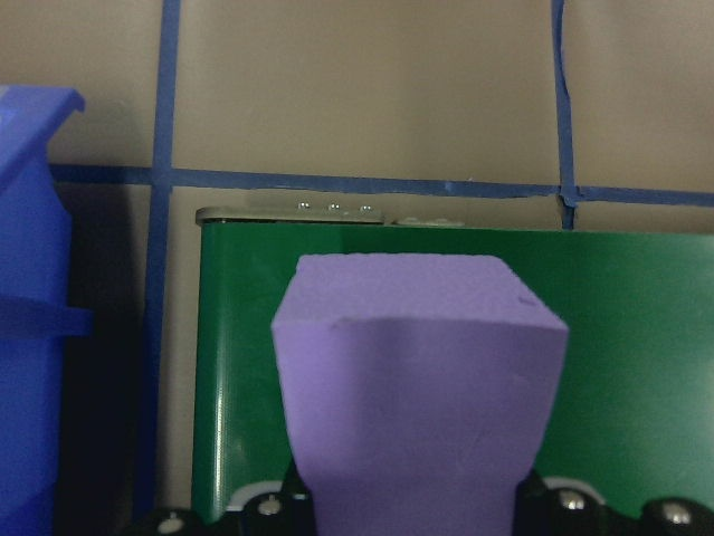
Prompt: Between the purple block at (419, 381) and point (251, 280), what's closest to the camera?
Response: The purple block at (419, 381).

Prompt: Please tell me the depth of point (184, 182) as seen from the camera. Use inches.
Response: 11.4 inches.

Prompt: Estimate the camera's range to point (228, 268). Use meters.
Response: 0.219 meters.

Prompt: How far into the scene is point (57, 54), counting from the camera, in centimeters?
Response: 28.8 centimeters.

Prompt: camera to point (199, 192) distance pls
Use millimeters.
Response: 290 millimeters.

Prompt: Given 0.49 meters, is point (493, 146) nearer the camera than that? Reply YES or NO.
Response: YES.

